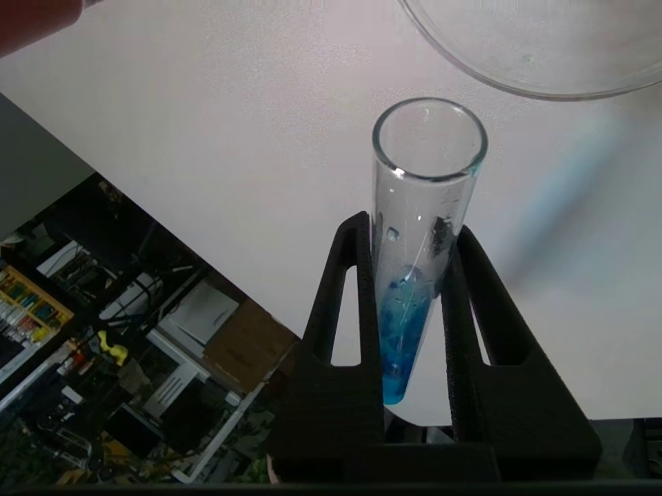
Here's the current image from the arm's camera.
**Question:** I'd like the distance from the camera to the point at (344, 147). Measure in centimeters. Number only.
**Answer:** 22.9

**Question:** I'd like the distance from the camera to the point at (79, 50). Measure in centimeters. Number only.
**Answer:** 31.6

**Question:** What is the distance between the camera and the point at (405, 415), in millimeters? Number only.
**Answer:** 457

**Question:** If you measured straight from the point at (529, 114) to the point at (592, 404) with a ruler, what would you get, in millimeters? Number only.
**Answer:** 194

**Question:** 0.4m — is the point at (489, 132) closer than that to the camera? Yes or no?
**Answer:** Yes

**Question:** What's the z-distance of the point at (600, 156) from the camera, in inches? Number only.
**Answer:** 6.0

